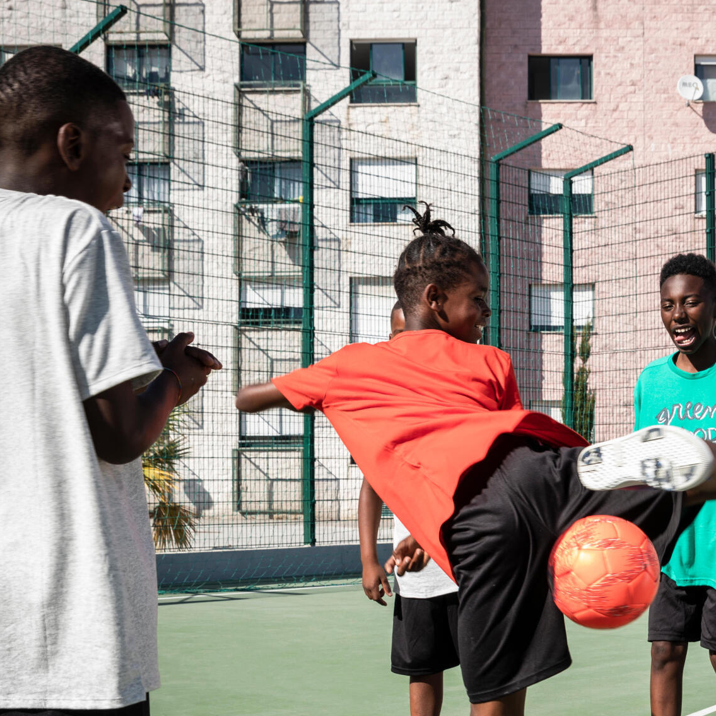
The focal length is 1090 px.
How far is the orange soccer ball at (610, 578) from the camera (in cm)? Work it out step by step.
Opposite edges: (604, 515), (604, 628)
True span ≈ 25.1 cm
Span in the image = 628 − 515 = 113 px
Depth = focal length × true span ÷ span in the image = 1090 × 25.1 ÷ 113 = 242.1 cm
